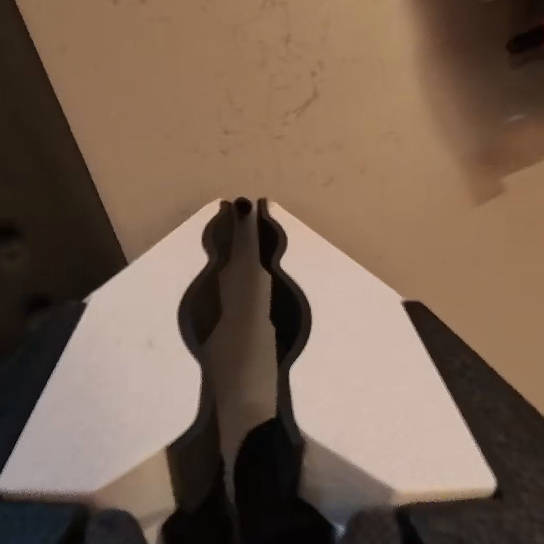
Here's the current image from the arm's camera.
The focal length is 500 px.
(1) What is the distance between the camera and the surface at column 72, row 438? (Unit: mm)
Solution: about 69 millimeters
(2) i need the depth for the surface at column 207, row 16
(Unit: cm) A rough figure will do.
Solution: about 15 centimeters
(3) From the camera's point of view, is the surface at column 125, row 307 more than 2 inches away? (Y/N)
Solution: Y
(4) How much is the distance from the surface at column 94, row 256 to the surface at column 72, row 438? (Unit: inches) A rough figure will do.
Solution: about 3 inches
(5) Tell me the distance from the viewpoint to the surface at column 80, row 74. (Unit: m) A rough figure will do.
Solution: about 0.15 meters
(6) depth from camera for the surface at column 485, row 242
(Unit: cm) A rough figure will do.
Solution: about 17 centimeters
